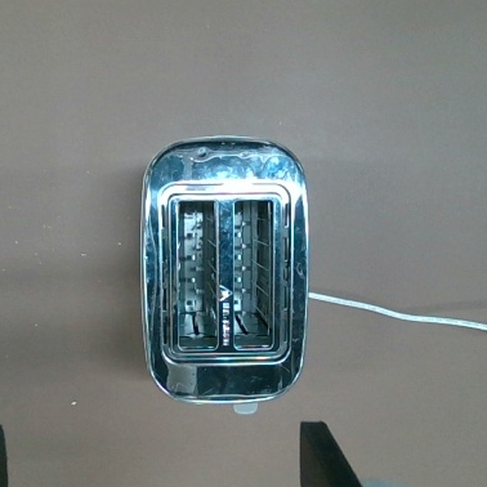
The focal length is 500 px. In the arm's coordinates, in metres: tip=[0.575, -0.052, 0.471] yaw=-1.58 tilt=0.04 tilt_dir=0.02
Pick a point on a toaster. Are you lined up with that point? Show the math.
Toaster: pixel (224, 289)
Spot straight below the gripper: (171, 291)
Error right in the picture ≈ 0.049 m
Error up in the picture ≈ 0.001 m
Picture right, in the arm's axes = (cos(yaw), sin(yaw)) = (cos(-1.58), sin(-1.58)) = (-0.009, -1.000)
Picture up, in the arm's axes = (-sin(yaw), cos(yaw)) = (1.000, -0.009)
Move = error right · picture right + error up · picture up = 0.049 · (-0.009, -1.000) + 0.001 · (1.000, -0.009) = (0.001, -0.049) m
New position = tip + move = (0.575, -0.052) + (0.001, -0.049) = (0.576, -0.101) m
Length of the move = √(0.001² + (-0.049)²) = 0.049 m
Lined up (within 0.02 m)? 0.049 ≥ 0.02, so no
